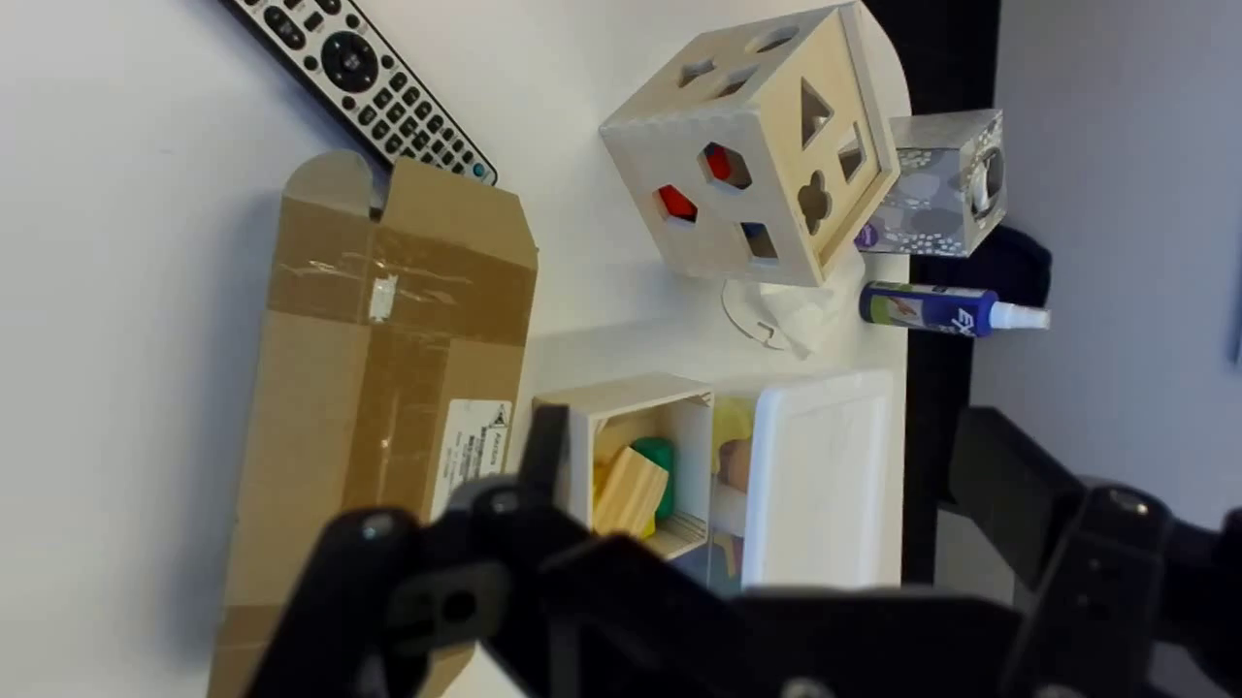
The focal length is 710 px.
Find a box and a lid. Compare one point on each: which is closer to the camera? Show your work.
Box: at (403, 282), depth ~ 37.3 cm
Lid: at (821, 415), depth ~ 58.0 cm
Depths: 37.3 < 58.0
Closer to the camera: box
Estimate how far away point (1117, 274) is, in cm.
230.1
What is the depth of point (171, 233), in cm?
35.2
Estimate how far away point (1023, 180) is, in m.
2.48
